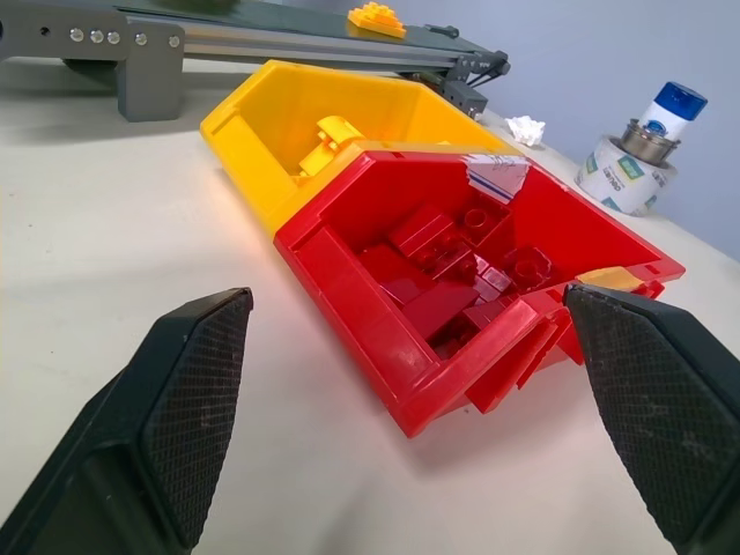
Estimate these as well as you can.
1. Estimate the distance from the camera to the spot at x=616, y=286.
Looks like 189 mm.
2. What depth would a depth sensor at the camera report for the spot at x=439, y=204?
About 263 mm.
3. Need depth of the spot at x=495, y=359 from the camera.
That's 155 mm.
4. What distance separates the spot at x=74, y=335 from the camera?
Maybe 179 mm.
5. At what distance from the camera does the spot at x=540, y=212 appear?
291 mm from the camera.
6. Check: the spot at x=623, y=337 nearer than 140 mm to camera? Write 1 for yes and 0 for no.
1
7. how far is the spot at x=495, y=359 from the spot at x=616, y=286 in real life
Just about 74 mm.
